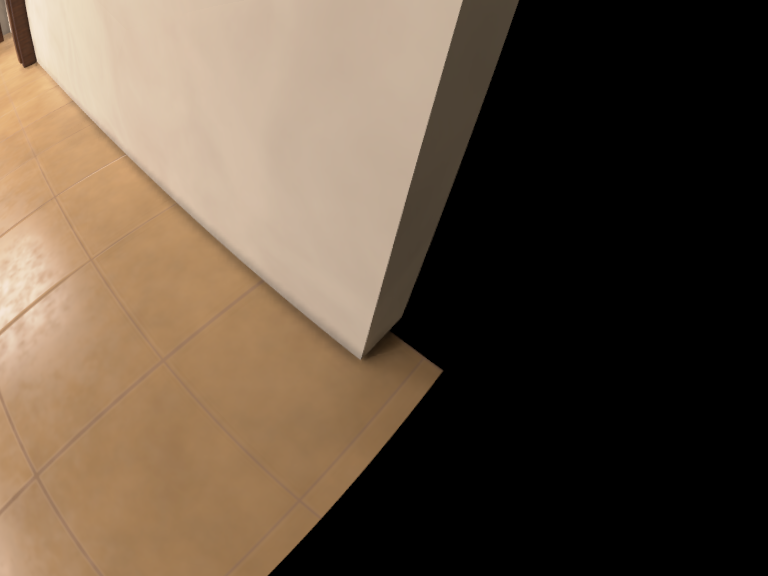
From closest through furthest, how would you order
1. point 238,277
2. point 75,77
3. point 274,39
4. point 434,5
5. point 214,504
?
point 434,5
point 274,39
point 214,504
point 238,277
point 75,77

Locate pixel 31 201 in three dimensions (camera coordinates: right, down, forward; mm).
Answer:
(-1194, -293, 876)

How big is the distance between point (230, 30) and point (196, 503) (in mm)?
783

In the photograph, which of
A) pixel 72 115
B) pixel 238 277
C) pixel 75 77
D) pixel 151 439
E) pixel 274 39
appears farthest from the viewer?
pixel 72 115

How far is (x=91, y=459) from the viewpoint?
0.537 meters

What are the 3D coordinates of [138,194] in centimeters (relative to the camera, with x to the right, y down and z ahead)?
(-74.5, -28.4, 96.8)

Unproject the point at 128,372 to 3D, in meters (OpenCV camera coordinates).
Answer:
(-0.537, 0.178, 0.664)

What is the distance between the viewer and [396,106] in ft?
1.238

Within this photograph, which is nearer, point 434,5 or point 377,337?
point 434,5

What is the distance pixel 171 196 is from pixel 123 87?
36.7 cm

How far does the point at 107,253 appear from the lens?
82.5 cm

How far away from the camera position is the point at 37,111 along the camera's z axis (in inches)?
47.52

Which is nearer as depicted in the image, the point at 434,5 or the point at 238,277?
the point at 434,5

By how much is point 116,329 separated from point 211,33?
2.119 ft

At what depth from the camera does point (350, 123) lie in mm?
430

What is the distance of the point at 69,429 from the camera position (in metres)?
0.555

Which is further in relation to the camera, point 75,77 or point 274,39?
point 75,77

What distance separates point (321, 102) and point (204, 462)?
2.072ft

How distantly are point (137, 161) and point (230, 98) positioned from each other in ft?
2.456

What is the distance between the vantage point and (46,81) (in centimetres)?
141.5

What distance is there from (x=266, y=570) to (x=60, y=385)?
0.579 meters

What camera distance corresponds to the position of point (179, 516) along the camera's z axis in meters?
0.527

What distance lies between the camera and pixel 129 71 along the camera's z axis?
720 mm
